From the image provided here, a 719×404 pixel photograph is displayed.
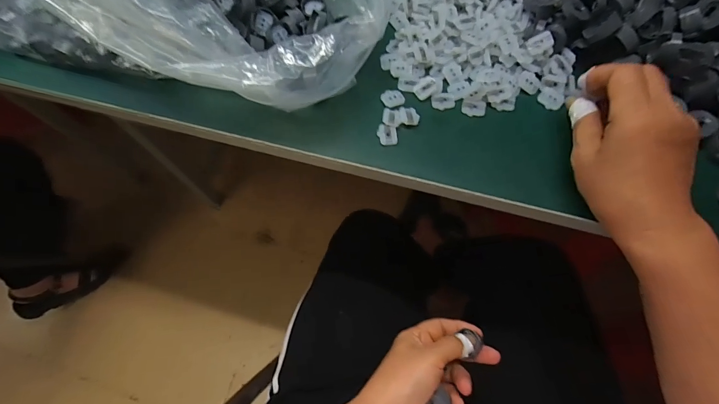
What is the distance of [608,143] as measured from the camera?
0.250 meters

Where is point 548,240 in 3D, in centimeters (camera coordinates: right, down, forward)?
(33.5, 6.8, 60.9)

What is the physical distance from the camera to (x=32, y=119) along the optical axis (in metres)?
0.792

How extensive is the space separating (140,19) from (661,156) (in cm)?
39.5

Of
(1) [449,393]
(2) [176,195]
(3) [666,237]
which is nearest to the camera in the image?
(3) [666,237]

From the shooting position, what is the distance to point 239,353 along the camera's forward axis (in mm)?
966

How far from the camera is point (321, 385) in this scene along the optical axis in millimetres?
493

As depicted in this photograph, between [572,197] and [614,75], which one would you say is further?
[572,197]

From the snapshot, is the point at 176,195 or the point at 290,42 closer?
the point at 290,42

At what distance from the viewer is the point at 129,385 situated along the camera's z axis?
89.9 centimetres

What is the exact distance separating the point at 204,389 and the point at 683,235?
3.400 ft

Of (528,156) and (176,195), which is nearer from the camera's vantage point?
(528,156)

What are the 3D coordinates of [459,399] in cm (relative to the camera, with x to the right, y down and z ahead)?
(8.8, 17.4, 30.1)

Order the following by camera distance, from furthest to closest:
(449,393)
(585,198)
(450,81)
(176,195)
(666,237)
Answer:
1. (176,195)
2. (450,81)
3. (449,393)
4. (585,198)
5. (666,237)

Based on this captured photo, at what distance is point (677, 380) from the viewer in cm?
24.5

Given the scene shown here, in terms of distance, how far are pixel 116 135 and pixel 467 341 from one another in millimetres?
1010

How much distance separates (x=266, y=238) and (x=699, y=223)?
99.2 centimetres

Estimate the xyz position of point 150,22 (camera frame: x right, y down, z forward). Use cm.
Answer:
(-16.4, -14.1, 26.9)

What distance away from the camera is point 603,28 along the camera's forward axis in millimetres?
314

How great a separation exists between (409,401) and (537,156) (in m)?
0.239

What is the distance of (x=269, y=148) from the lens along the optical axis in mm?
331

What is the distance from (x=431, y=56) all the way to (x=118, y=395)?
110.5cm

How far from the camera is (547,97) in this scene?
33.0cm
